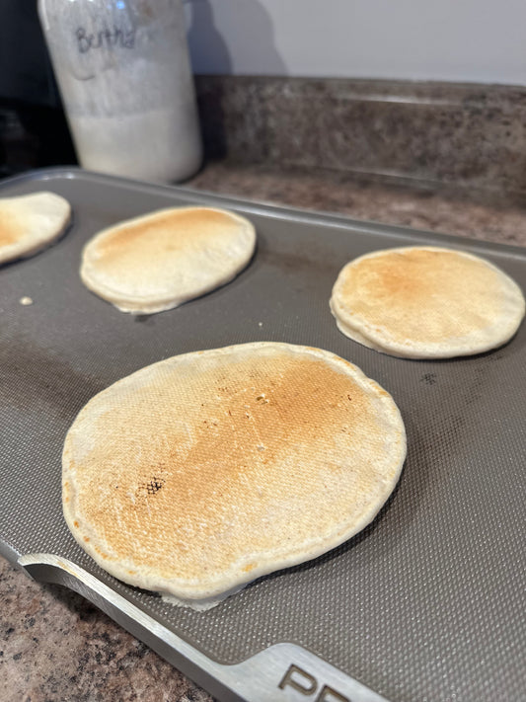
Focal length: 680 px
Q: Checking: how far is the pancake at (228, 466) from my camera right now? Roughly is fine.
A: 23 cm.
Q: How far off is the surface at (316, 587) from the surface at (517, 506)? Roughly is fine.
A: 7 cm.
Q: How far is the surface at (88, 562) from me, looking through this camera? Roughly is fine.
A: 22 cm.
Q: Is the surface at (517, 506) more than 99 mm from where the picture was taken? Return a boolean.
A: True
